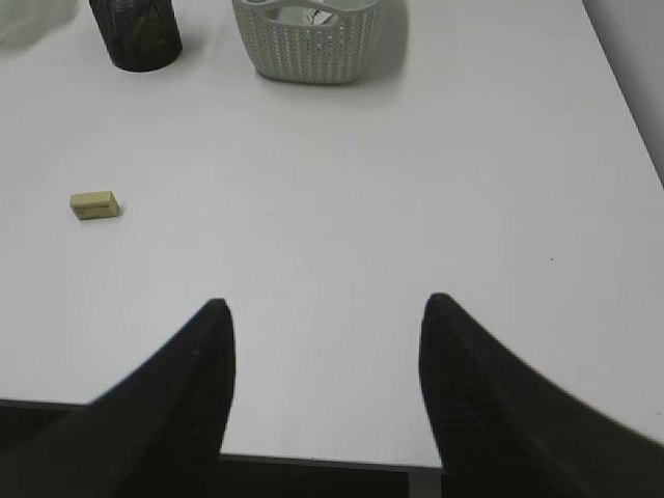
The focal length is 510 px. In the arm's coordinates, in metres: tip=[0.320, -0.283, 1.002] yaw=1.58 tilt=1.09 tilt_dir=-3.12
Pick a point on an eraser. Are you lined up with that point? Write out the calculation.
Eraser: pixel (94, 203)
Spot straight below the gripper: below the image
Gap right in the image ≈ -0.187 m
Gap up in the image ≈ 0.217 m
Image right, in the arm's axes = (cos(yaw), sin(yaw)) = (cos(1.58), sin(1.58)) = (-0.009, 1.000)
Image up, in the arm's axes = (-sin(yaw), cos(yaw)) = (-1.000, -0.009)
Move = gap right × image right + gap up × image up = -0.187 × (-0.009, 1.000) + 0.217 × (-1.000, -0.009) = (-0.215, -0.189) m
Goal = tip + move = (0.320, -0.283) + (-0.215, -0.189) = (0.105, -0.472) m
Distance to move = √((-0.215)² + (-0.189)²) = 0.286 m
Lined up (within 0.02 m)? 0.286 ≥ 0.02, so no
